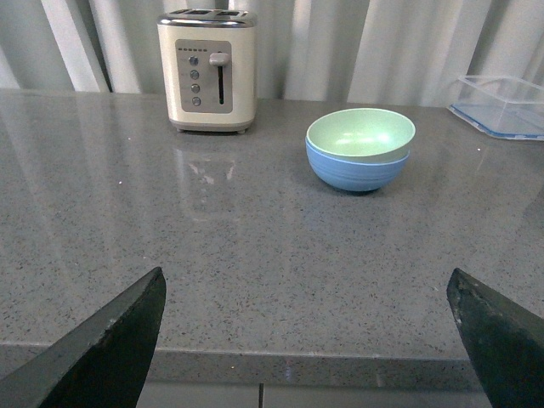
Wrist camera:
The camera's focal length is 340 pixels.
my fingertips and the green bowl at pixel (363, 135), less than 30 cm apart? Write 1 for yes and 0 for no. -> 0
Which way to the blue bowl at pixel (350, 176) from the tool tip, left or right? Tell me briefly. -> Right, no doubt.
Does the TCP fall short of the blue bowl at pixel (350, 176) after 53 cm along its heading? Write 1 for yes and 0 for no. -> 0
